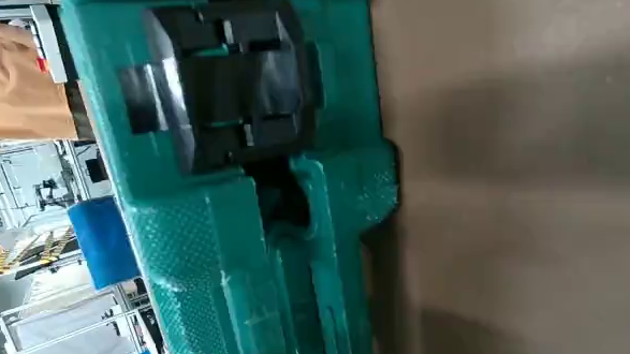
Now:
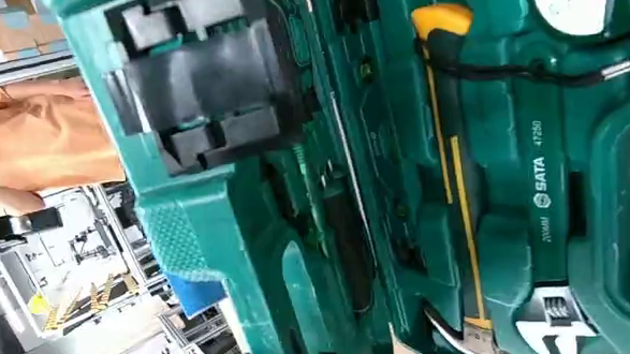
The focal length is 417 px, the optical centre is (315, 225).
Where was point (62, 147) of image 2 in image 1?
[10, 97]
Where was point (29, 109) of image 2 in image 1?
out of view
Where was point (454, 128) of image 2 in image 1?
hidden
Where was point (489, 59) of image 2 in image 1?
hidden
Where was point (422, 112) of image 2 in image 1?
hidden
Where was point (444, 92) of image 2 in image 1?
hidden
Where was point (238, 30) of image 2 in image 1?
moved
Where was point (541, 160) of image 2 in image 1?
hidden
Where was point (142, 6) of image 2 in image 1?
moved
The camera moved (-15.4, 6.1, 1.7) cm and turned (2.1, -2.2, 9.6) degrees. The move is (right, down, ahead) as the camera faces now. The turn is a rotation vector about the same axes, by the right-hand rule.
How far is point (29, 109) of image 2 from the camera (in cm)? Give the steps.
In image 1: out of view, so can't triangulate
Estimated depth ≈ 140.4 cm
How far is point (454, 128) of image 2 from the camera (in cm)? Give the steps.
In image 1: hidden, so can't triangulate
Estimated depth ≈ 27.5 cm
